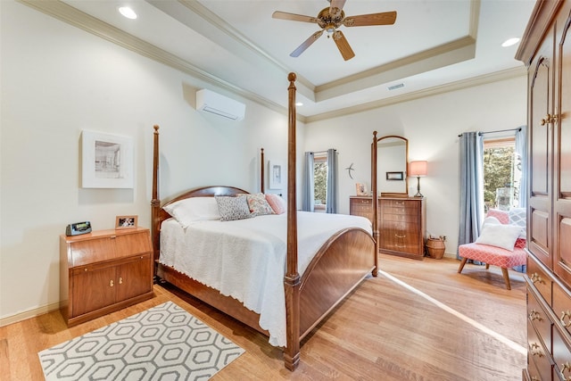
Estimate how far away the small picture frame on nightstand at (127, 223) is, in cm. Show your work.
Edges: (115, 222), (137, 222)
Actual span ~ 24.5 cm
Span in pixels = 137 - 115 = 22 px
Focal length ~ 240 px
Depth = focal length * actual span / span in pixels = 240 * 24.5 / 22 = 267.3 cm
